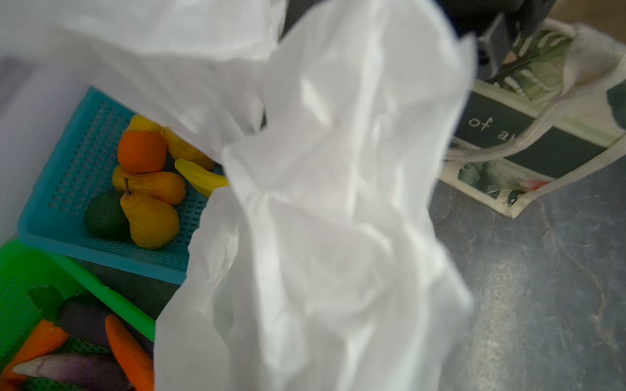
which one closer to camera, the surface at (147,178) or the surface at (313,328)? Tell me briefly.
The surface at (313,328) is nearer the lens.
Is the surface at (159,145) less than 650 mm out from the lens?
yep
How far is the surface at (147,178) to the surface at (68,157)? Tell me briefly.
About 104 mm, straight-line.
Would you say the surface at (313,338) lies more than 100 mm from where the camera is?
nope
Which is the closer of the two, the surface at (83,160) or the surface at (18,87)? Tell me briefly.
The surface at (18,87) is closest.
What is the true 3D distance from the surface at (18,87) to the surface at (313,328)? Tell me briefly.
About 473 mm.
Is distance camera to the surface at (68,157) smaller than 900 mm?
yep
